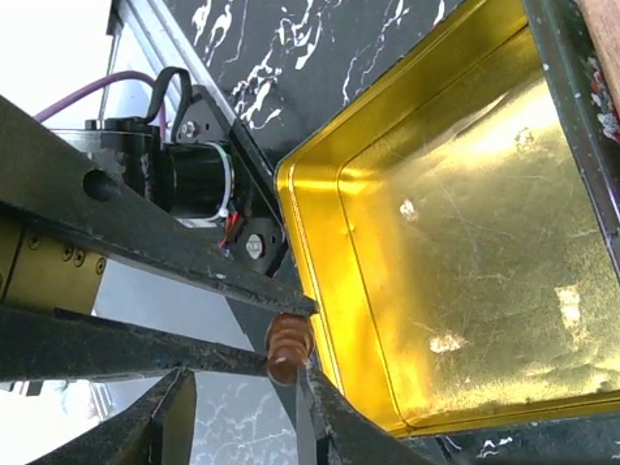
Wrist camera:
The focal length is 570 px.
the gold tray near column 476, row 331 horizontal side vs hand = right
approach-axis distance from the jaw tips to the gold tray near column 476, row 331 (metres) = 0.09
